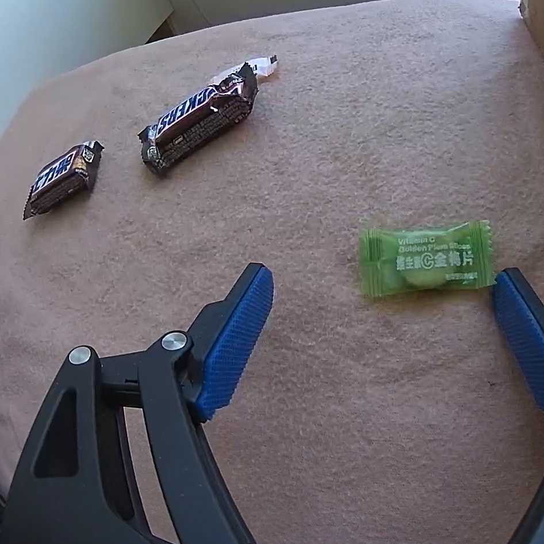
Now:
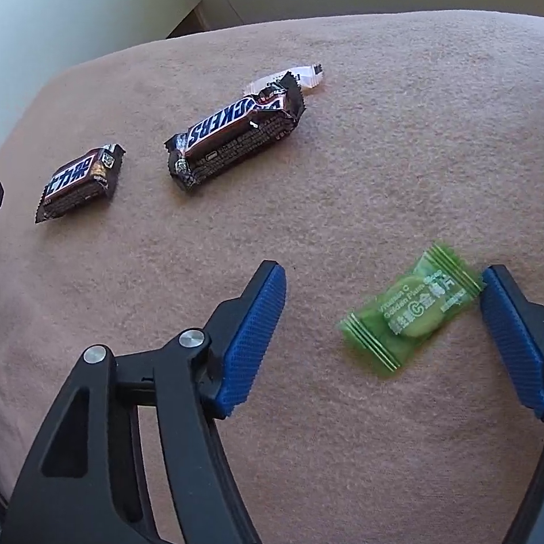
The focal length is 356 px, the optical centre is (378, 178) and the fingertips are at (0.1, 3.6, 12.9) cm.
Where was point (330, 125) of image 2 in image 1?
[283, 106]
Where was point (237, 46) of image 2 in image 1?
[203, 45]
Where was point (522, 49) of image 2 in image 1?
[462, 26]
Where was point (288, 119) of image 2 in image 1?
[244, 103]
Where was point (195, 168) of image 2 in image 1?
[164, 153]
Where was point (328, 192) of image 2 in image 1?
[280, 163]
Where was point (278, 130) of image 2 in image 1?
[236, 114]
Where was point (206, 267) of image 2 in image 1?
[174, 238]
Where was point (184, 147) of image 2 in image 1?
[154, 135]
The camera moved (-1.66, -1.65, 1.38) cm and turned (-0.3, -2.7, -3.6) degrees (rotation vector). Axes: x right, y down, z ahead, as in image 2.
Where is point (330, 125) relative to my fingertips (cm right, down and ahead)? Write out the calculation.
Match in image 1: (283, 106)
Lens distortion: too large to triangulate
Estimated depth ≈ 17.2 cm
Right of the camera = (x − centre x) × depth / focal length = (330 − 378) × 17.2 / 356 = -2.3 cm
Down from the camera = (y − centre y) × depth / focal length = (125 − 178) × 17.2 / 356 = -2.6 cm
From the fingertips = (right, down, depth) − fingertips = (-2.3, -2.6, 17.2) − (0.1, 3.6, 12.9) = (-2.4, -6.2, 4.3) cm
If I closed now, would that point be between the fingertips? no
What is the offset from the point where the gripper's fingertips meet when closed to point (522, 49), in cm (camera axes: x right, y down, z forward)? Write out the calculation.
Match in image 1: (462, 26)
Lens distortion: too large to triangulate
Estimated depth ≈ 18.7 cm
Right of the camera ≈ 8.4 cm
Down from the camera ≈ -7.6 cm
From the fingertips = (right, down, depth) − fingertips = (8.4, -7.6, 18.7) − (0.1, 3.6, 12.9) = (8.3, -11.2, 5.8) cm
If I closed now, would that point be between the fingertips? no
